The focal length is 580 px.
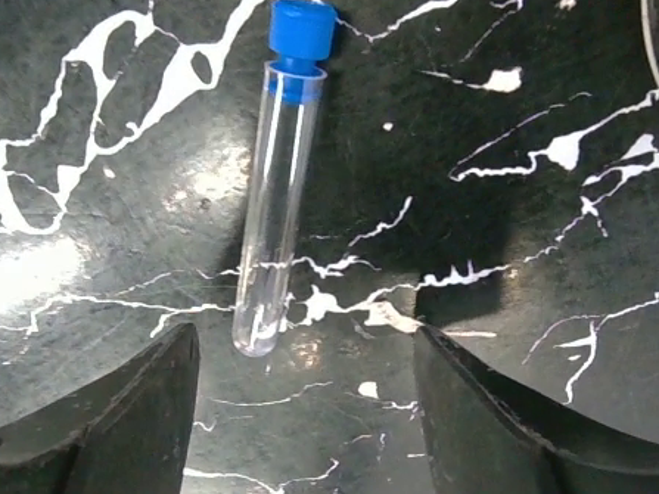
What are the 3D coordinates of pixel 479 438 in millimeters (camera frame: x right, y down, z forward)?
(23, 30, 90)

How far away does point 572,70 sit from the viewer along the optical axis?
0.396ft

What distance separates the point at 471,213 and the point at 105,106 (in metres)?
0.090

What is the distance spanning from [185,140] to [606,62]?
94 millimetres

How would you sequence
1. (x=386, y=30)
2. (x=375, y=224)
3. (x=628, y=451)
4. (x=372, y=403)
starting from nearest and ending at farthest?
1. (x=628, y=451)
2. (x=386, y=30)
3. (x=375, y=224)
4. (x=372, y=403)

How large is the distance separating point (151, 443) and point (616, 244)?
11.1cm

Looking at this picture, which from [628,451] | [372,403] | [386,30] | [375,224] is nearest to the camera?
[628,451]

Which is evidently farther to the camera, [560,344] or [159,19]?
[560,344]

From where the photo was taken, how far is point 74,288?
0.162m

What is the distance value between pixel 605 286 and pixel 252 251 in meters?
0.088

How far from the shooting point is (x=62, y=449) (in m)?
0.070

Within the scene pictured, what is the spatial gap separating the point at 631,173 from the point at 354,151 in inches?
2.41

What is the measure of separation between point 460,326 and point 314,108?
0.068m

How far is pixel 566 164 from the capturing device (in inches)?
5.09

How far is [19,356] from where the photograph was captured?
0.177 m

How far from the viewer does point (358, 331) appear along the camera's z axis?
0.514 ft

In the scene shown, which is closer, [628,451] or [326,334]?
[628,451]

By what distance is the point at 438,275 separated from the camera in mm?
146

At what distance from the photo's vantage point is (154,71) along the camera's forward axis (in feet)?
0.431

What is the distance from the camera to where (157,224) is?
14.9 centimetres

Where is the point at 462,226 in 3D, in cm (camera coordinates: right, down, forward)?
(3.2, -0.5, 13.9)

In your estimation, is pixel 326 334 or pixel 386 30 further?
pixel 326 334

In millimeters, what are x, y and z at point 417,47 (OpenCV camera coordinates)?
(18, -42, 122)
